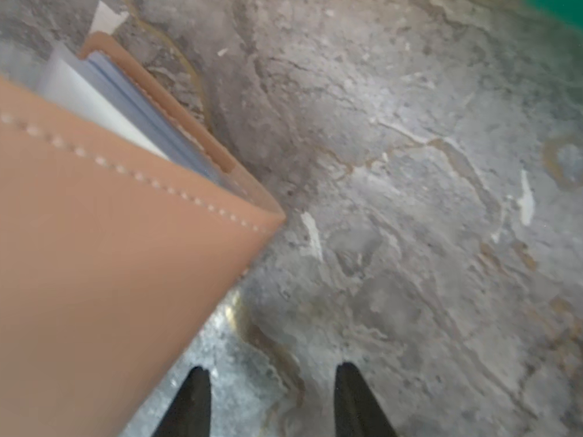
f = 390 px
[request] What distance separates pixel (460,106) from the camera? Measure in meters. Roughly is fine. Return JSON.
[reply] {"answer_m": 0.10}
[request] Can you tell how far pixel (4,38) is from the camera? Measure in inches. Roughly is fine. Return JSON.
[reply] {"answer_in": 4}
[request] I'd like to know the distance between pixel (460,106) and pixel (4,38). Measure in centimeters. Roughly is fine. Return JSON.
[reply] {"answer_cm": 14}
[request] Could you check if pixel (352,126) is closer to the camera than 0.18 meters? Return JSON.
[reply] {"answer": true}
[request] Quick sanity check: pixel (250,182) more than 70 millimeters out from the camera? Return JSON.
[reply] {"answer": true}
